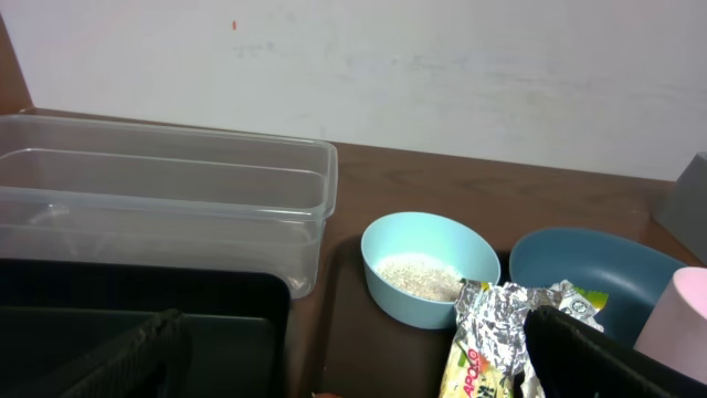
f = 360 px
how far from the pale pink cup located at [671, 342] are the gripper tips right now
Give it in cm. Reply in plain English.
The separation between the fingertips and the pale pink cup located at [671, 342] measures 26.8 cm.
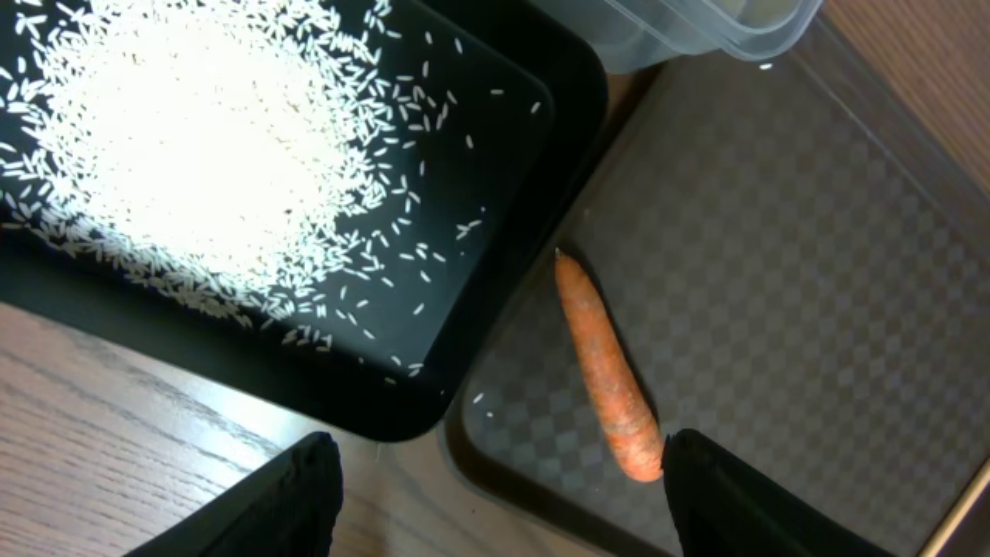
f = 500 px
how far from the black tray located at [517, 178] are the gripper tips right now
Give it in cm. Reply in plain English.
The separation between the fingertips and the black tray located at [517, 178] measures 17.0 cm.
